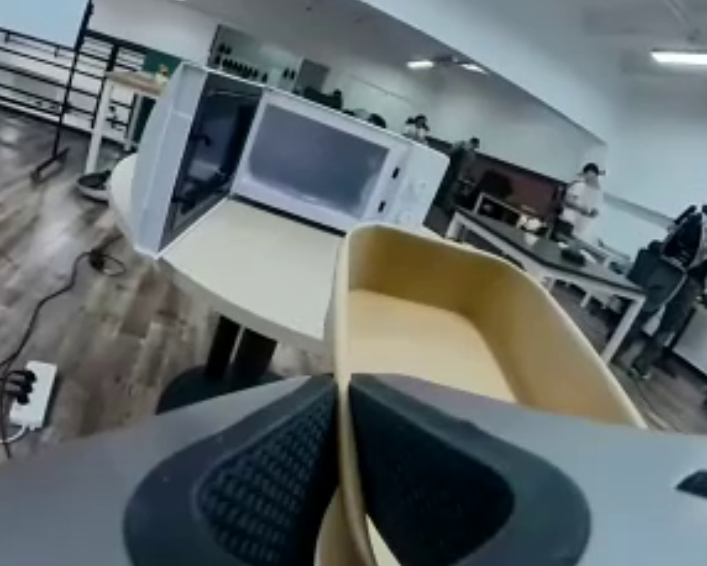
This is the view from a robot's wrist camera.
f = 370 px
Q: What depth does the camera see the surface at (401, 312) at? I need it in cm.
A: 19.9 centimeters
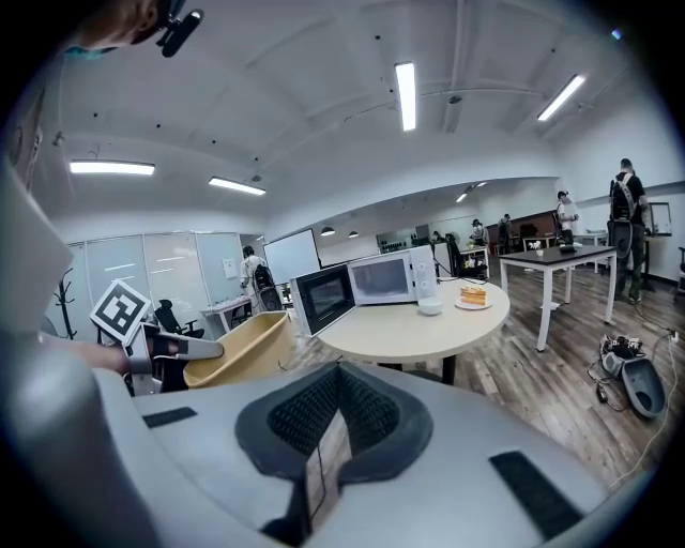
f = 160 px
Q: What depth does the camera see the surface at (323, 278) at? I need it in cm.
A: 70.3 centimeters
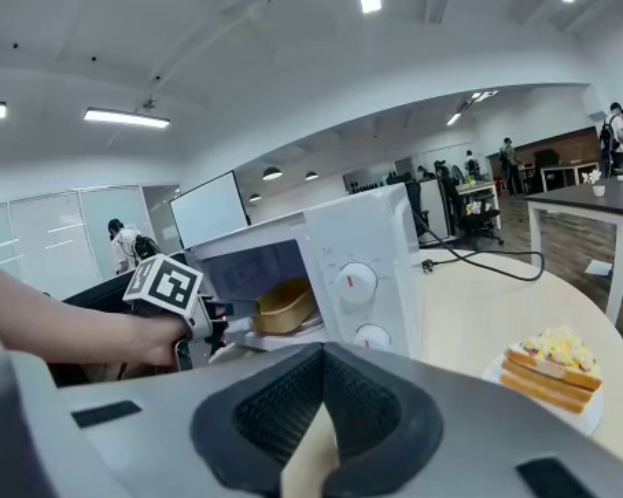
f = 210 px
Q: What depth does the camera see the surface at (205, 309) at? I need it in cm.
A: 25.8 centimeters
